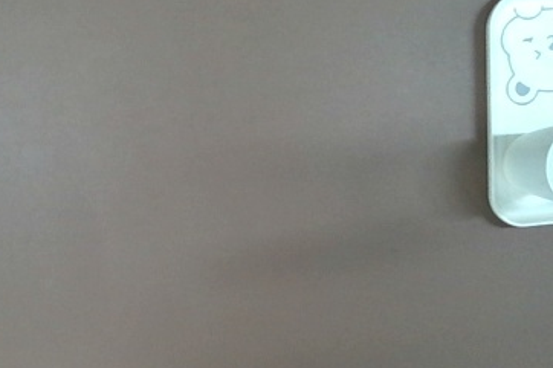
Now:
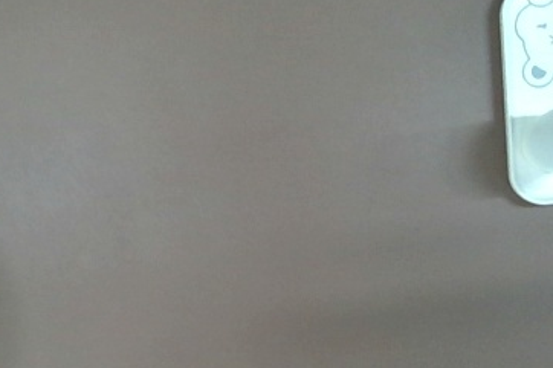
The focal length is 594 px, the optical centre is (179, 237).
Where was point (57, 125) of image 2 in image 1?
[13, 142]
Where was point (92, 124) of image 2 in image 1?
[52, 141]
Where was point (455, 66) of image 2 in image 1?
[439, 81]
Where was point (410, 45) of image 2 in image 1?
[393, 57]
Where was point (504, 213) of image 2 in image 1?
[483, 233]
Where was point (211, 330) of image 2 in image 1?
[183, 358]
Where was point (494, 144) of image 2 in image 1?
[475, 163]
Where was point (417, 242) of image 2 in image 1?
[395, 264]
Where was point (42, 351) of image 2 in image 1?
out of view
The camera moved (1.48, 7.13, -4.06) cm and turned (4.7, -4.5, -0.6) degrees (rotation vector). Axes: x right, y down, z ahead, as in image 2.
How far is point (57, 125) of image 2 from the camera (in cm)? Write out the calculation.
Same point in image 1: (13, 142)
Lens distortion: small
With the camera's turn undone = (13, 142) rotated by (-4.7, 4.5, 0.6) degrees = (64, 191)
Disparity in y = 191 - 125 = 66 px
Pixels from centre = 191 - 237 = -46 px
Depth = (focal length * move down - pixels from centre * move ahead) / disparity = (594 * 7.13 - (-46) * (-4.06)) / 66 = (4235.22 - 186.76) / 66 = 4048.46 / 66 = 61.3 cm
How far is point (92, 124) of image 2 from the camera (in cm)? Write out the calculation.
Same point in image 1: (52, 141)
Lens distortion: small
With the camera's turn undone = (52, 141) rotated by (-4.7, 4.5, 0.6) degrees = (102, 190)
Disparity in y = 190 - 124 = 66 px
Pixels from centre = 190 - 237 = -47 px
Depth = (focal length * move down - pixels from centre * move ahead) / disparity = (594 * 7.13 - (-47) * (-4.06)) / 66 = (4235.22 - 190.82) / 66 = 4044.4 / 66 = 61.3 cm
